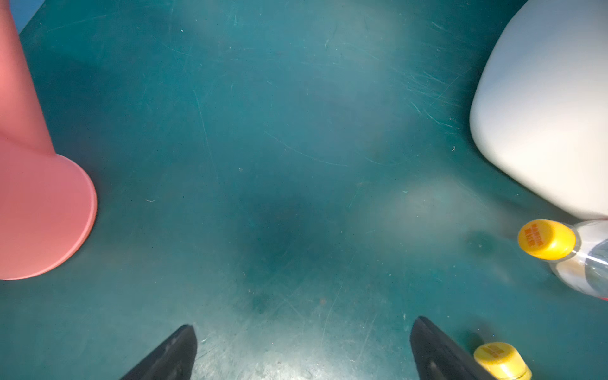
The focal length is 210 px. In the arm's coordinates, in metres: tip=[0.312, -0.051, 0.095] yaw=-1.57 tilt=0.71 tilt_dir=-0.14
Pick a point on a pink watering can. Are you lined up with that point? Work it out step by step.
Pink watering can: at (47, 190)
Where the gripper would land, going straight down: (285, 296)
Offset right in the image: about -0.159 m
Offset up in the image: about 0.069 m
Image right, in the arm's axes = (cos(yaw), sin(yaw)) = (cos(-1.57), sin(-1.57)) = (0.001, -1.000)
Image up, in the arm's axes = (-sin(yaw), cos(yaw)) = (1.000, 0.001)
Move = offset right * image right + offset up * image up = -0.159 * (0.001, -1.000) + 0.069 * (1.000, 0.001) = (0.069, 0.159) m
Target = tip + move = (0.312, -0.051) + (0.069, 0.159) = (0.381, 0.108) m
Distance to move = sqrt(0.069^2 + 0.159^2) = 0.173 m
Lined up (within 0.02 m)? 0.173 >= 0.02, so no
